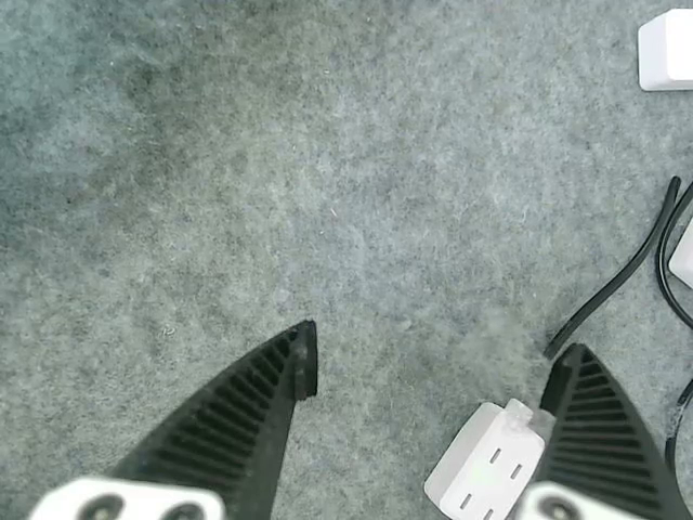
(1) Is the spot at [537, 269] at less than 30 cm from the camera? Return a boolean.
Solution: true
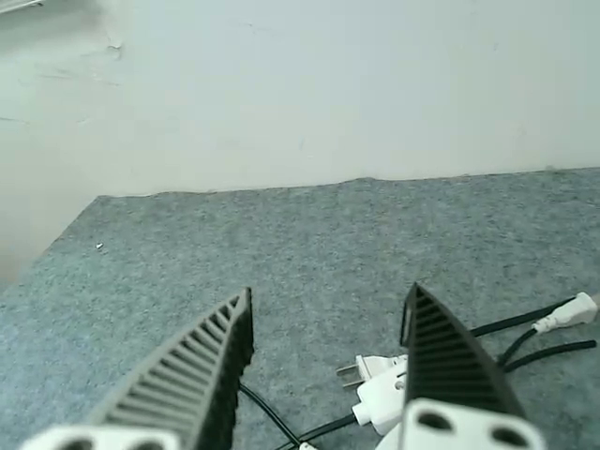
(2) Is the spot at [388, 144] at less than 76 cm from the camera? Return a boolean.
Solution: true
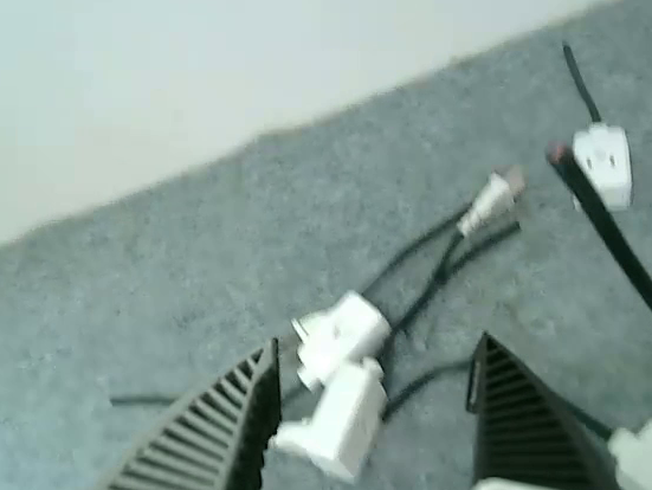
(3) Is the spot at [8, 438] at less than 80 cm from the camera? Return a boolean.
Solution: true
